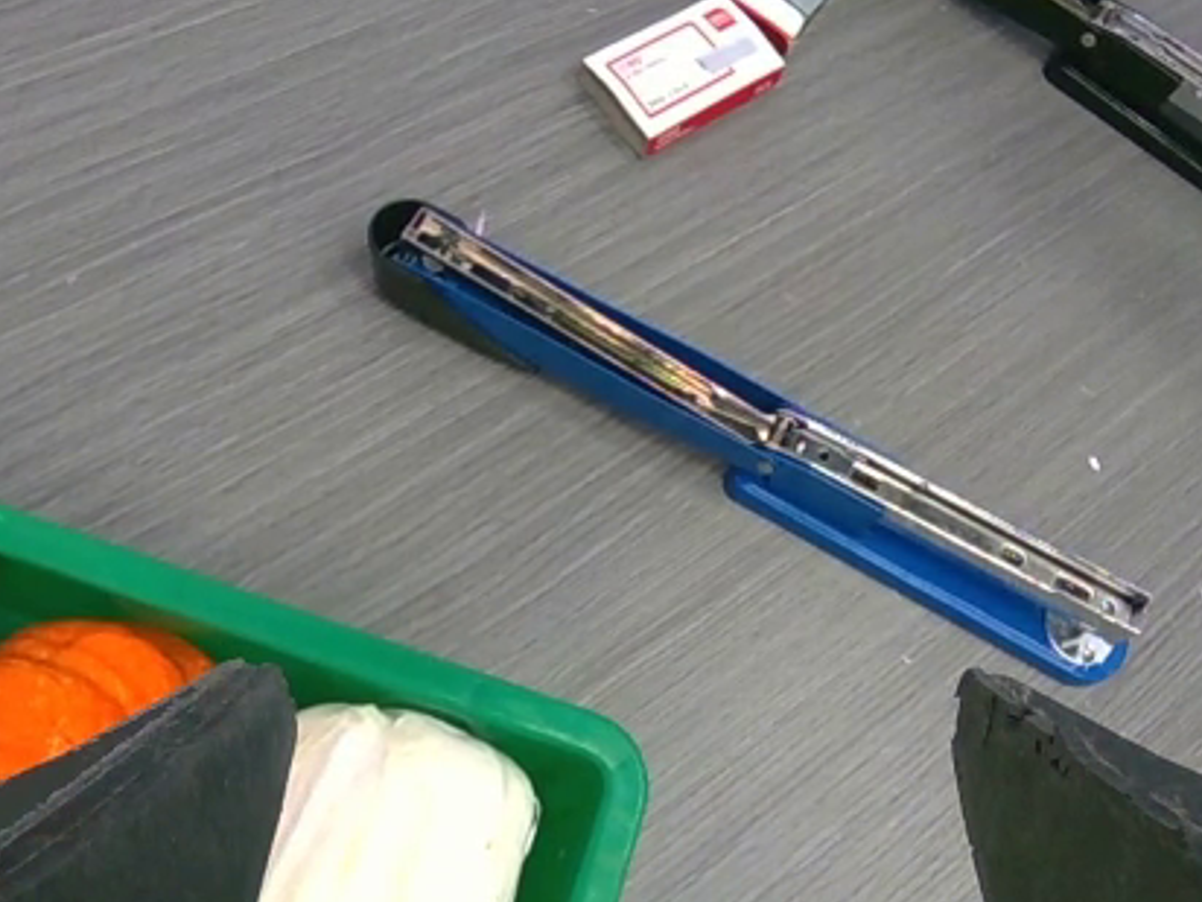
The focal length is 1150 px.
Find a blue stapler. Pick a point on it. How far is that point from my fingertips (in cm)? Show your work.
Where the fingertips would meet: at (618, 692), depth ~ 14.9 cm
Blue stapler: at (964, 561), depth ~ 38.1 cm
Forward = object depth - fingertip depth = 38.1 - 14.9 = 23.2 cm
Right of the fingertips ~ 10.9 cm
Down from the fingertips ~ -1.5 cm
Total distance = sqrt(forward**2 + right**2 + down**2) = sqrt(23.2**2 + 10.9**2 + (-1.5)**2) = 25.7 cm
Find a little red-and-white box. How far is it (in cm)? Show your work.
Location: (704, 62)
Opposite edges: (658, 24), (712, 121)
Size in pixels = sqrt((712 - 658)**2 + (121 - 24)**2) = 111 px
True size ~ 4.1 cm
Distance = focal length * true size / size in pixels = 1150 * 4.1 / 111 = 42.5 cm
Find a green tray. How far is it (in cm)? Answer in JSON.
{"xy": [36, 567], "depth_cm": 26.7}
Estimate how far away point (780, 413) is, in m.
0.37
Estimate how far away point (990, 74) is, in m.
0.47
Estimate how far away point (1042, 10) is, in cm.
46.2
